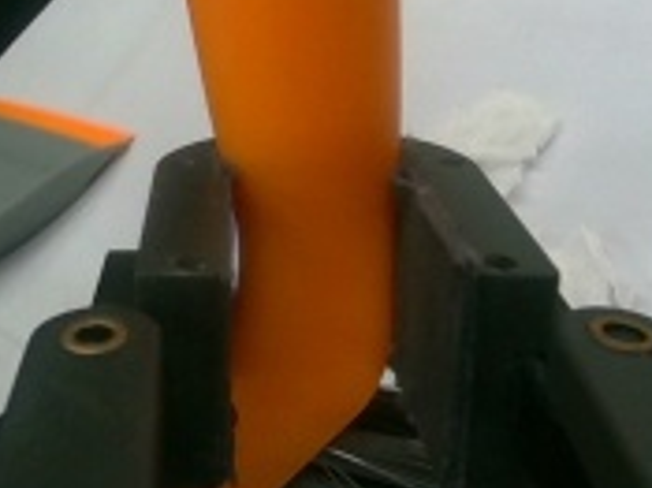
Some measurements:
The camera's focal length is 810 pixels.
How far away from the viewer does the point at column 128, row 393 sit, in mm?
64 mm

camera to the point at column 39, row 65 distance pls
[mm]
543 mm

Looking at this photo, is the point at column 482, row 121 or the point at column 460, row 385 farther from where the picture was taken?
The point at column 482, row 121

